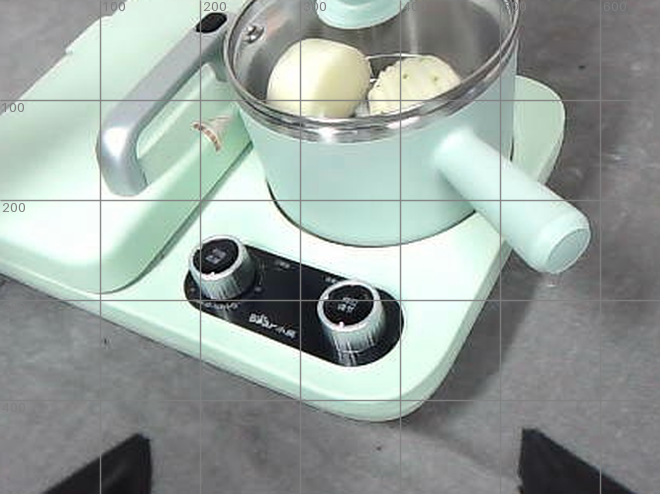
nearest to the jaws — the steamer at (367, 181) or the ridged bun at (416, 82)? The steamer
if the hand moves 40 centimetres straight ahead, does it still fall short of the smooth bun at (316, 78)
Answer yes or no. No
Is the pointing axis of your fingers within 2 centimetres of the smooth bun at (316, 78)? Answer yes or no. No
